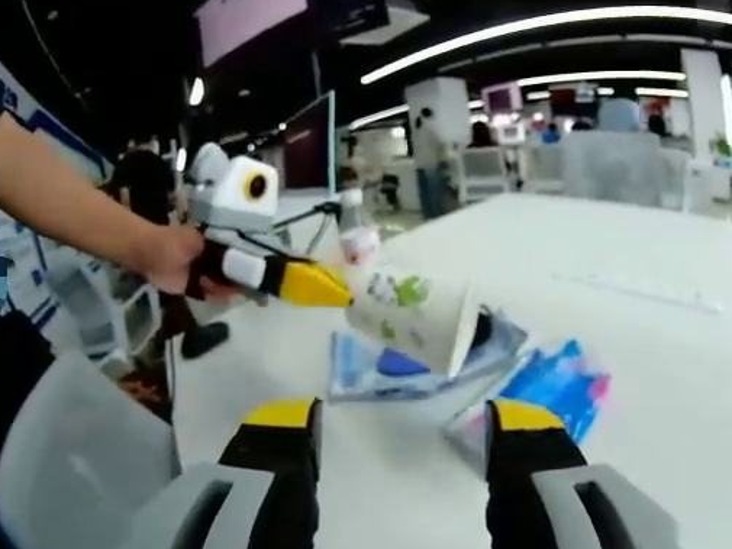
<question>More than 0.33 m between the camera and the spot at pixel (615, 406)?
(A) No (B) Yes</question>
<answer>(A) No</answer>
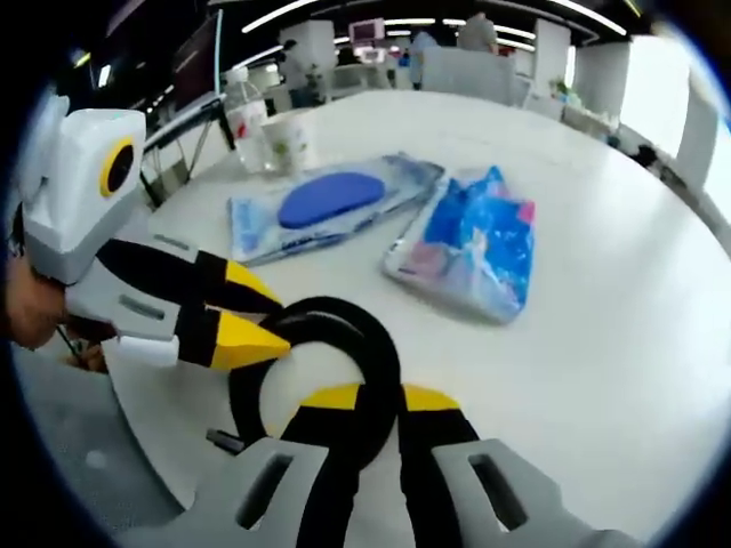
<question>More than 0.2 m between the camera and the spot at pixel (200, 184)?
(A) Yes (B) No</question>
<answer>(A) Yes</answer>
